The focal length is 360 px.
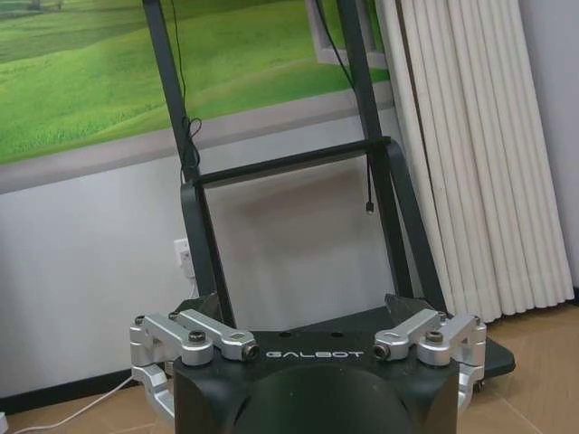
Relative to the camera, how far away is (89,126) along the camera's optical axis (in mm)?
1054

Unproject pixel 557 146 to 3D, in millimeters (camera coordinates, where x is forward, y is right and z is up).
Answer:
(958, 744, 200)

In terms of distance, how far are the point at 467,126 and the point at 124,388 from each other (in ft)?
4.236

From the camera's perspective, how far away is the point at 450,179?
96.4 cm

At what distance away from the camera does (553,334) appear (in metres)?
0.907

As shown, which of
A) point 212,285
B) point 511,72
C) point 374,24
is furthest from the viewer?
point 374,24

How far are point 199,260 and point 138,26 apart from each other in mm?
740

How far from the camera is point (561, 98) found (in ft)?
2.994

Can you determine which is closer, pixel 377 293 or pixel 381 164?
pixel 381 164

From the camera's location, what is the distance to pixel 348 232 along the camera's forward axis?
111.6 centimetres

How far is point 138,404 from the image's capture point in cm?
100.6

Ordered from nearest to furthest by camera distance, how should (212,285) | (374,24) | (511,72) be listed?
(212,285)
(511,72)
(374,24)

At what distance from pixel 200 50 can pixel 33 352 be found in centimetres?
106.9

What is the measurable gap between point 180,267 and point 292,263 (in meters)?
0.349

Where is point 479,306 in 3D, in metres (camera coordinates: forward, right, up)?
(0.990, 0.548, -0.246)

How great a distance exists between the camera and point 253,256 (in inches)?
43.66

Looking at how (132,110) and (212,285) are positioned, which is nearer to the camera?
(212,285)

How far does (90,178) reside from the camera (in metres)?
1.067

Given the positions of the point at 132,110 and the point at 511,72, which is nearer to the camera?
the point at 511,72

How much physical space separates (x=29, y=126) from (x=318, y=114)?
2.846 feet

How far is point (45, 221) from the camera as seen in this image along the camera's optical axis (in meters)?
1.072

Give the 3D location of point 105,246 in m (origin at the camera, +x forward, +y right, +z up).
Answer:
(1.087, -0.555, -0.082)

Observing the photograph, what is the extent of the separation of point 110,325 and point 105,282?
137 millimetres
